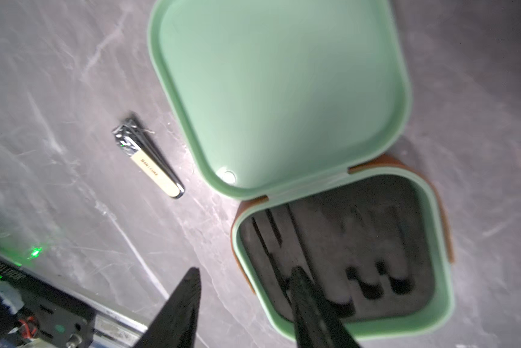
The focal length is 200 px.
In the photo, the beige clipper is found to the left of the gripper.
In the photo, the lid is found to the right of the gripper.
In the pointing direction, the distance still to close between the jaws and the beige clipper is 0.055 meters.
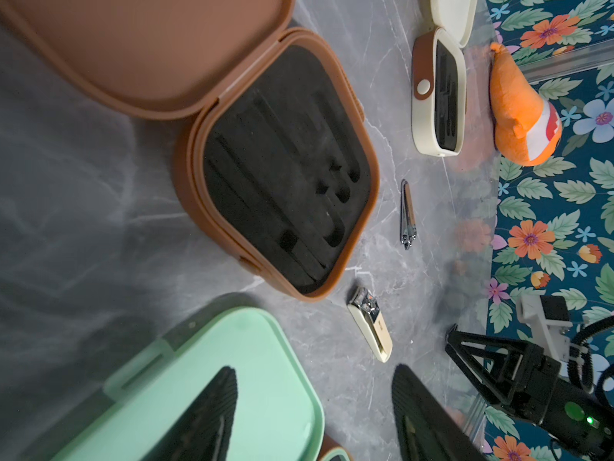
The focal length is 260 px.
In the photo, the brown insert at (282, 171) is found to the left of the gripper.
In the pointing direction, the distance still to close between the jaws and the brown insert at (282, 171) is 0.061 meters.
